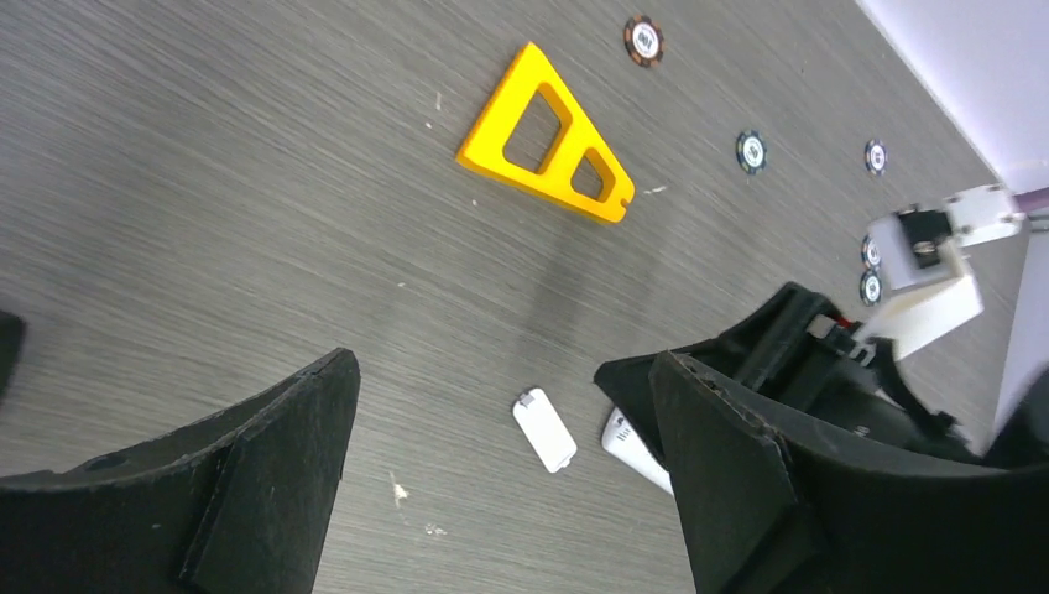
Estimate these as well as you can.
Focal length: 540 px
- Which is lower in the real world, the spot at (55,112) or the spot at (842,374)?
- the spot at (55,112)
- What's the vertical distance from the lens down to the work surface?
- approx. 323mm
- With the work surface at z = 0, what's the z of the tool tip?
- approx. 191mm
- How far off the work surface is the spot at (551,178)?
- approx. 16mm
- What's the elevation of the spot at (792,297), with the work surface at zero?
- approx. 181mm
